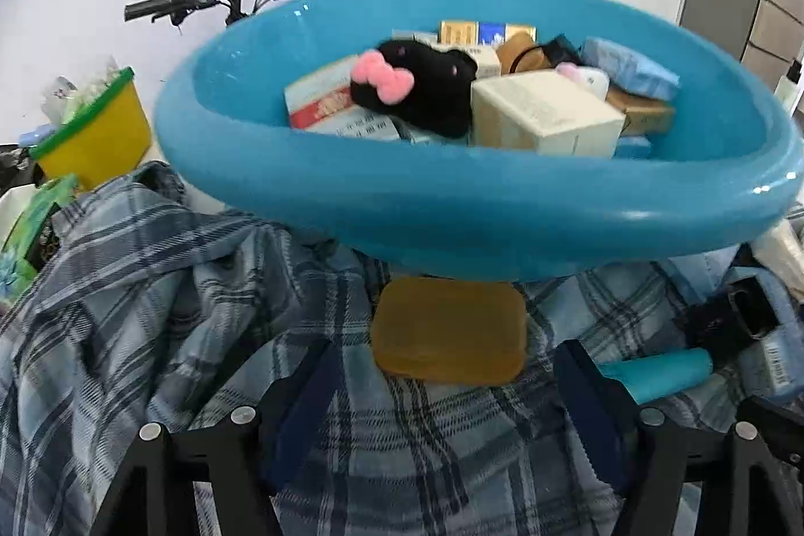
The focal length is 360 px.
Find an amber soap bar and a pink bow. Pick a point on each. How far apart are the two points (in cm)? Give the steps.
Amber soap bar: at (450, 331), depth ~ 13.3 cm
Pink bow: at (394, 86), depth ~ 16.0 cm
Difference across the image ~ 11.4 cm
Depth difference = 16.0 - 13.3 = 2.7 cm
Straight-line distance = sqrt(difference across the image**2 + depth difference**2) = sqrt(11.4**2 + 2.7**2) = 11.7 cm
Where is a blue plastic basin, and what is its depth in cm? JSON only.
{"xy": [481, 218], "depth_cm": 5.6}
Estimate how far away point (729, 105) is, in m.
0.15
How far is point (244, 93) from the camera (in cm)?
16.7
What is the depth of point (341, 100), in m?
0.19
